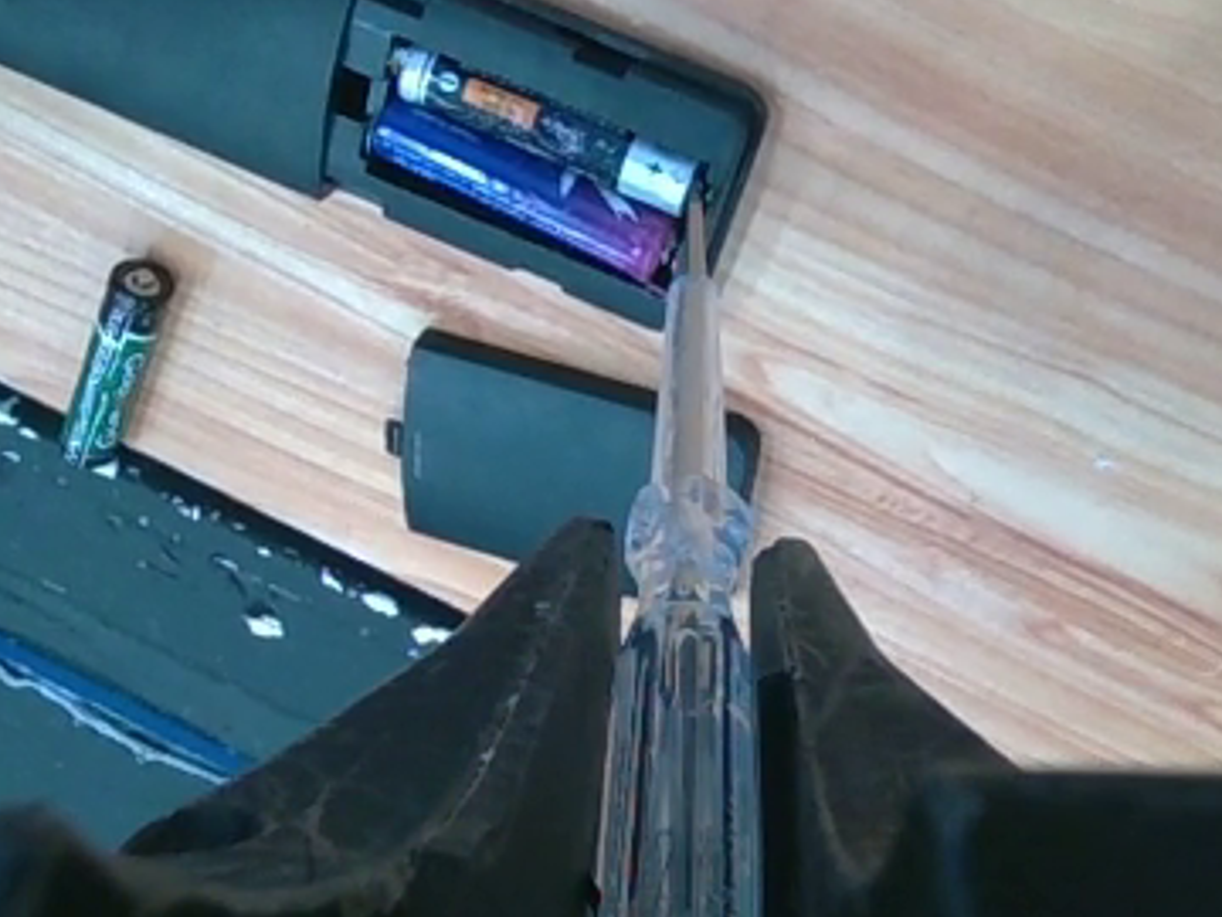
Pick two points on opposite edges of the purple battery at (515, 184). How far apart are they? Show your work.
Actual size ≈ 4.4 cm
Edges: (378, 119), (667, 256)
Apparent size = √((667 − 378)² + (256 − 119)²) = 320 px
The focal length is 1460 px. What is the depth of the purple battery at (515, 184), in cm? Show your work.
Depth = focal length × actual size / apparent size = 1460 × 4.4 / 320 = 20.1 cm
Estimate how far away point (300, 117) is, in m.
0.201
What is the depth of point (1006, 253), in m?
0.197
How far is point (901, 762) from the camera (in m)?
0.085
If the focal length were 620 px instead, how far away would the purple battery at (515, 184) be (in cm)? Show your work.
Depth = focal length × actual size / apparent size = 620 × 4.4 / 320 = 8.5 cm
